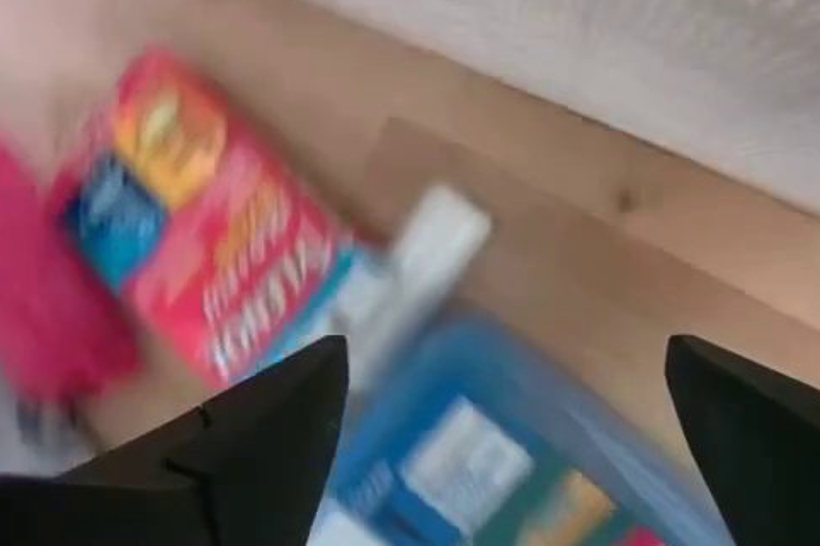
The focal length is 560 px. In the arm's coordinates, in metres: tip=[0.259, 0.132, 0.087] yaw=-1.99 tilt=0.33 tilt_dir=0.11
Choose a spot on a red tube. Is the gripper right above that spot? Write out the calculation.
Red tube: at (5, 259)
Going straight down, the gripper lands at: (545, 304)
Gap right in the image ~ -0.192 m
Gap up in the image ~ 0.016 m
Image right, in the arm's axes = (cos(yaw), sin(yaw)) = (cos(-1.99), sin(-1.99)) = (-0.407, -0.913)
Image up, in the arm's axes = (-sin(yaw), cos(yaw)) = (0.913, -0.407)
Move = gap right * image right + gap up * image up = -0.192 * (-0.407, -0.913) + 0.016 * (0.913, -0.407) = (0.093, 0.169) m
New position = tip + move = (0.259, 0.132) + (0.093, 0.169) = (0.352, 0.301) m
Length of the move = sqrt(0.093**2 + 0.169**2) = 0.193 m
Lined up (within 0.02 m)? 0.193 >= 0.02, so no
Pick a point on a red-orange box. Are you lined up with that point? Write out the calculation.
Red-orange box: at (208, 223)
Going straight down, the gripper lands at: (545, 304)
Gap right in the image ~ -0.117 m
Gap up in the image ~ 0.030 m
Image right, in the arm's axes = (cos(yaw), sin(yaw)) = (cos(-1.99), sin(-1.99)) = (-0.407, -0.913)
Image up, in the arm's axes = (-sin(yaw), cos(yaw)) = (0.913, -0.407)
Move = gap right * image right + gap up * image up = -0.117 * (-0.407, -0.913) + 0.030 * (0.913, -0.407) = (0.075, 0.095) m
New position = tip + move = (0.259, 0.132) + (0.075, 0.095) = (0.334, 0.227) m
Length of the move = sqrt(0.075**2 + 0.095**2) = 0.121 m
Lined up (within 0.02 m)? 0.121 >= 0.02, so no
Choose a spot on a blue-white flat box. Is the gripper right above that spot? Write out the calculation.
Blue-white flat box: at (490, 461)
Going straight down, the gripper lands at: (545, 304)
Gap right in the image ~ -0.015 m
Gap up in the image ~ -0.045 m
Image right, in the arm's axes = (cos(yaw), sin(yaw)) = (cos(-1.99), sin(-1.99)) = (-0.407, -0.913)
Image up, in the arm's axes = (-sin(yaw), cos(yaw)) = (0.913, -0.407)
Move = gap right * image right + gap up * image up = -0.015 * (-0.407, -0.913) + (-0.045) * (0.913, -0.407) = (-0.035, 0.032) m
New position = tip + move = (0.259, 0.132) + (-0.035, 0.032) = (0.224, 0.164) m
Length of the move = sqrt((-0.035)**2 + 0.032**2) = 0.047 m
Lined up (within 0.02 m)? 0.047 >= 0.02, so no
